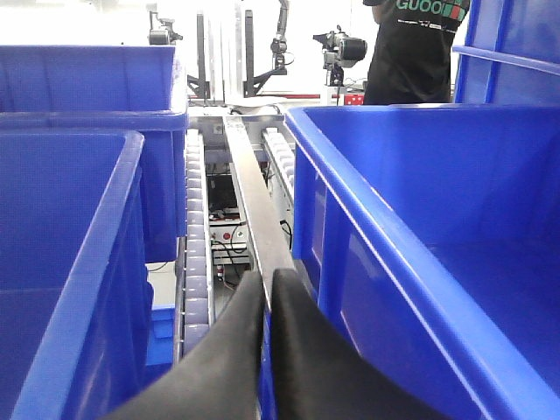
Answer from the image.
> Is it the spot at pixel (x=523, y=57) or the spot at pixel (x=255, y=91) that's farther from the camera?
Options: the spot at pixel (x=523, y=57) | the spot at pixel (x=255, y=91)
the spot at pixel (x=255, y=91)
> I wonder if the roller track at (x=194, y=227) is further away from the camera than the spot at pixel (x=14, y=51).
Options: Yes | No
No
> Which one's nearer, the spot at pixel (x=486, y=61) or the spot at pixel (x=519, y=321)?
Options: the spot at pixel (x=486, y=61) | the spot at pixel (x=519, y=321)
the spot at pixel (x=519, y=321)
